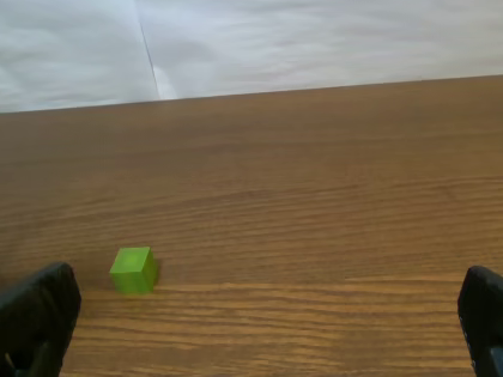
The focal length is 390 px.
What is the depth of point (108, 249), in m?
0.37
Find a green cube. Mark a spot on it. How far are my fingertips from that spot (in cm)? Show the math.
Where the fingertips would meet: at (270, 281), depth ≈ 9.8 cm
Green cube: at (133, 271), depth ≈ 30.3 cm
Ahead = object depth - fingertip depth = 30.3 - 9.8 = 20.5 cm
Right of the fingertips ≈ -10.5 cm
Down from the fingertips ≈ 5.3 cm
Total distance = sqrt(ahead^2 + right^2 + down^2) = sqrt(20.5^2 + (-10.5)^2 + 5.3^2) = 23.6 cm
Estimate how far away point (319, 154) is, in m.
0.46
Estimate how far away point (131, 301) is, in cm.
31.1
